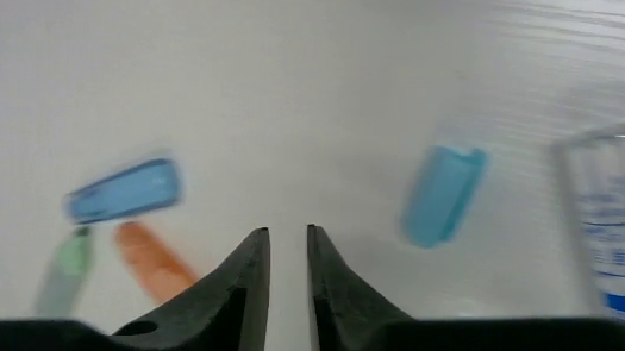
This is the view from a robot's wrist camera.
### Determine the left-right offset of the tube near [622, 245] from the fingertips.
Laterally, the tube near [622, 245] lies away from the gripper tips by 4.9 inches to the right.

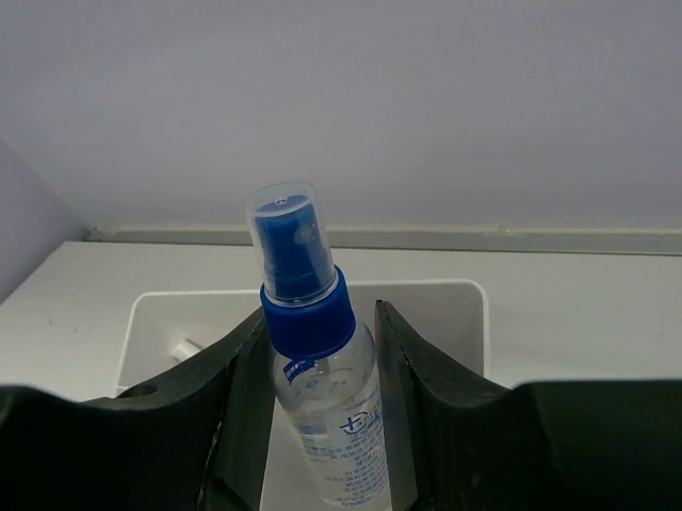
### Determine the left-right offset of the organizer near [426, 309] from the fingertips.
Laterally, the organizer near [426, 309] lies away from the gripper tips by 1.7 inches to the right.

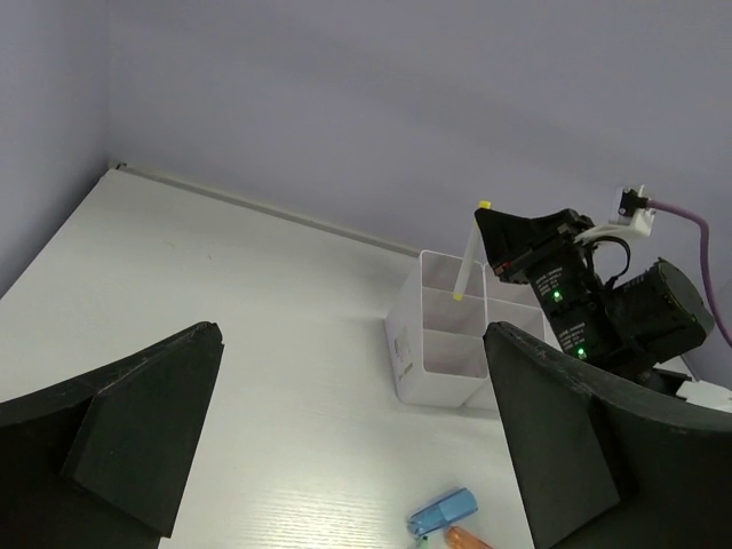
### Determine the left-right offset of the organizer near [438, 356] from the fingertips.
Laterally, the organizer near [438, 356] lies away from the gripper tips by 3.7 inches to the right.

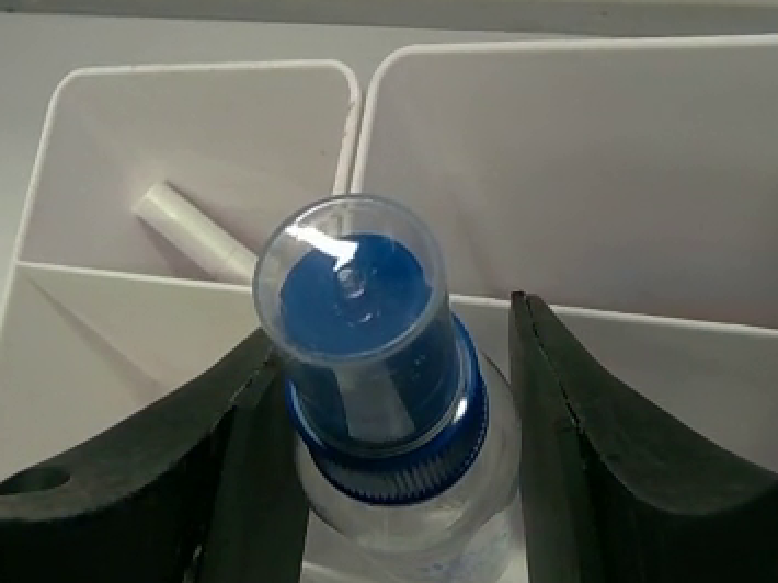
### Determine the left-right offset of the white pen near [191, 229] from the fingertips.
Laterally, the white pen near [191, 229] lies away from the gripper tips by 2.7 inches to the left.

